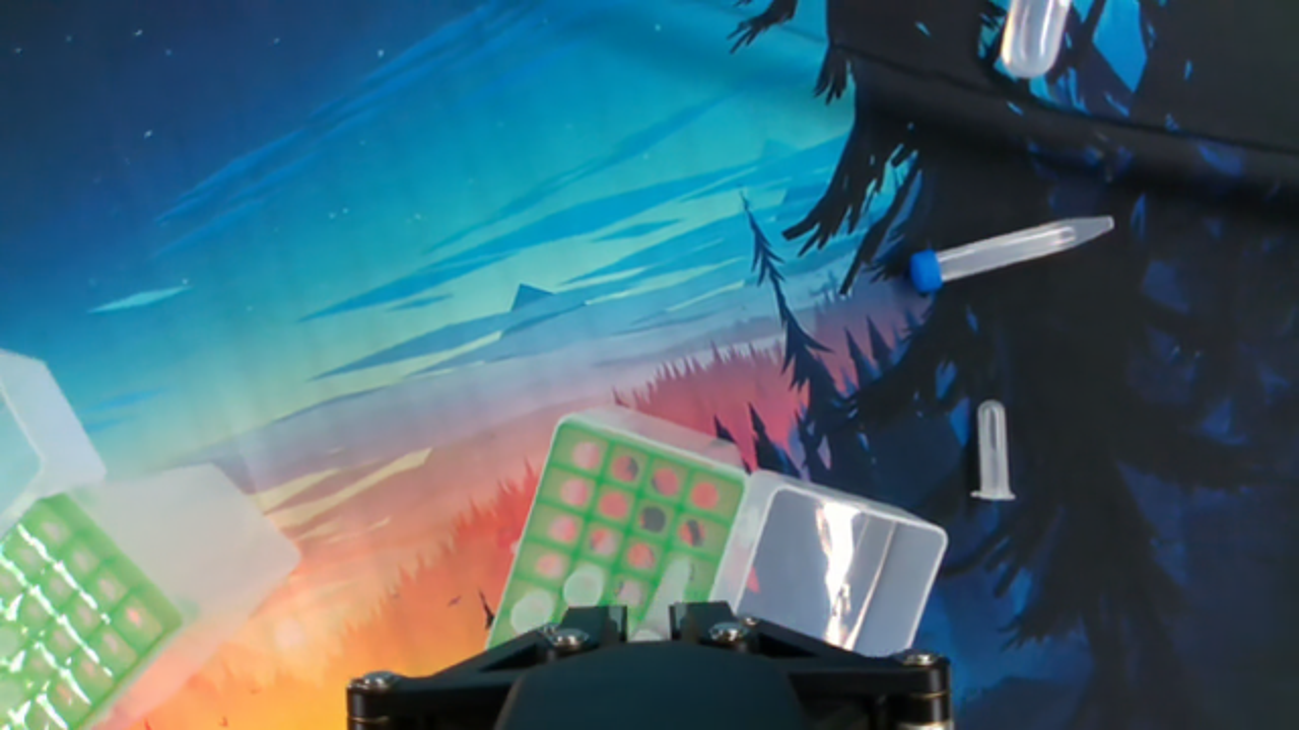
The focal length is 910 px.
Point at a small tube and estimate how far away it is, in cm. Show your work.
Position in the image: (995, 455)
Edge pixels: (993, 400), (993, 499)
Apparent size = 499 − 400 = 99 px
Real size ≈ 5.4 cm
Depth = focal length × real size ÷ apparent size = 910 × 5.4 ÷ 99 = 49.6 cm
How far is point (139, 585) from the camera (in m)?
0.412
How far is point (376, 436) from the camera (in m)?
0.536
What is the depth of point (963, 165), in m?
0.497
